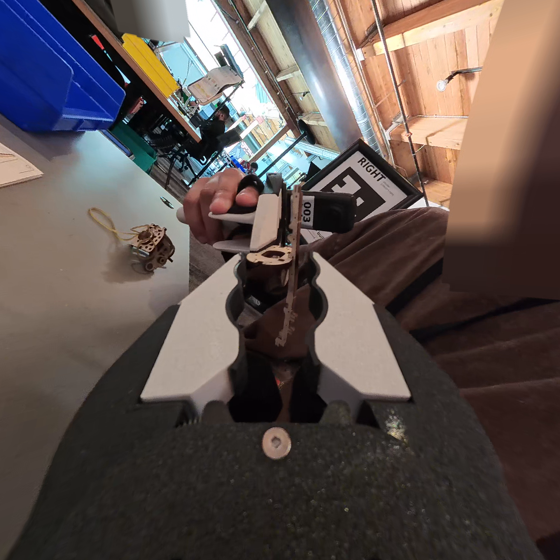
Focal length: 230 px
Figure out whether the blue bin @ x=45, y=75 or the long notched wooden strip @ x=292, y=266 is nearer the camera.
The long notched wooden strip.
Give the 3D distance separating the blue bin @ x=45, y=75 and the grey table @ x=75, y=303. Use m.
Approximately 0.278 meters.
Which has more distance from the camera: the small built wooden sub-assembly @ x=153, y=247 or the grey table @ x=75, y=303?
The small built wooden sub-assembly.
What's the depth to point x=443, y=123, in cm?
Approximately 315.8 centimeters.
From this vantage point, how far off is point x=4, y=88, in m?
Approximately 0.269 meters.
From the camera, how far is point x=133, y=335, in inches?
Approximately 8.9 inches.
